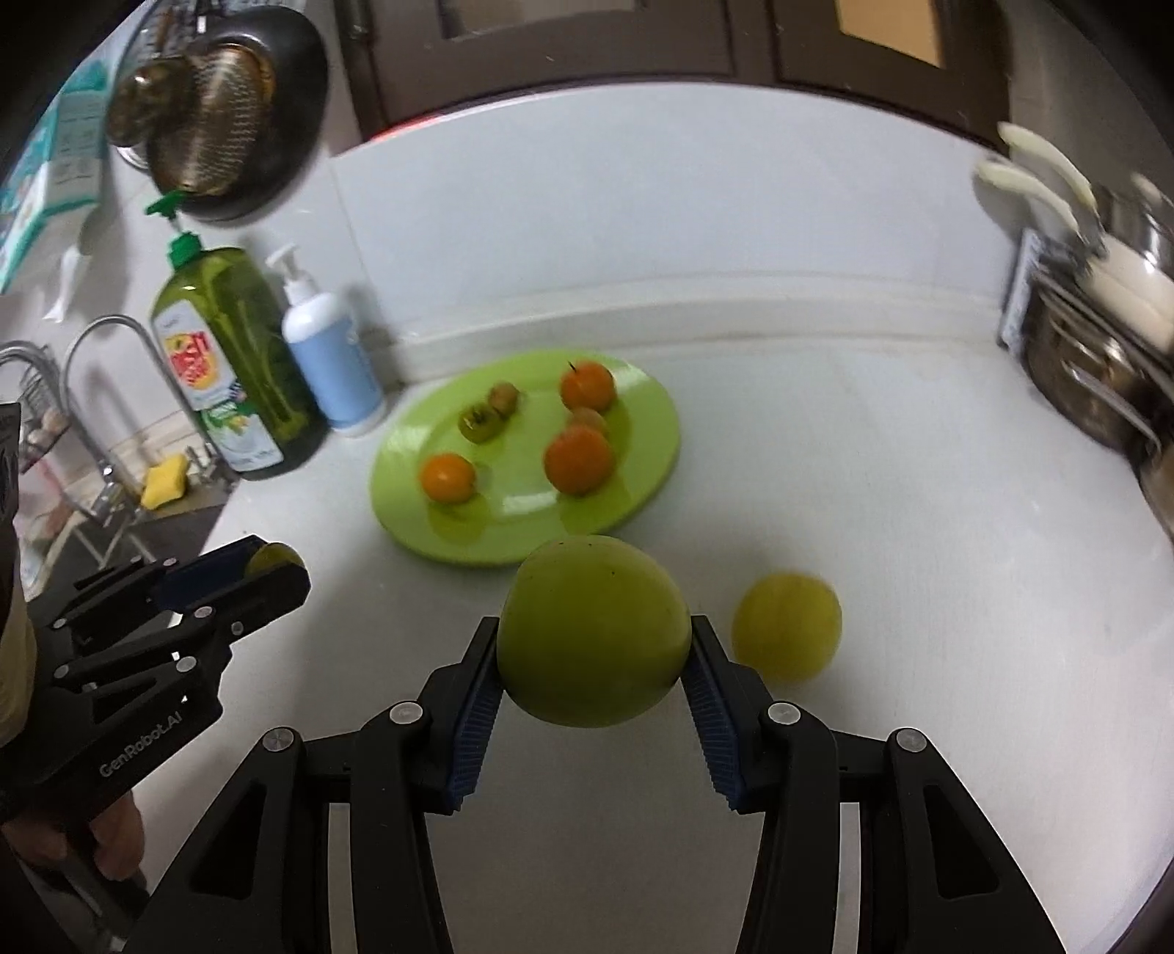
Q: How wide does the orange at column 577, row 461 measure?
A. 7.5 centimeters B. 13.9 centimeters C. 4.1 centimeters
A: C
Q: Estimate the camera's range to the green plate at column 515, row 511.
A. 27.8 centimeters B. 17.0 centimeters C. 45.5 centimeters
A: A
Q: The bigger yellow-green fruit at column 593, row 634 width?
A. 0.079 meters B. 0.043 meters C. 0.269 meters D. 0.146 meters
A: B
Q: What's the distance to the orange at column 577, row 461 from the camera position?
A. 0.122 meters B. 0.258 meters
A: B
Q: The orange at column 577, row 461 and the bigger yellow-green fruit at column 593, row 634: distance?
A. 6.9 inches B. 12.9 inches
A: A
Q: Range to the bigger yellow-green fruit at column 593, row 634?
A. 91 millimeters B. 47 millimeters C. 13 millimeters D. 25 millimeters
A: A
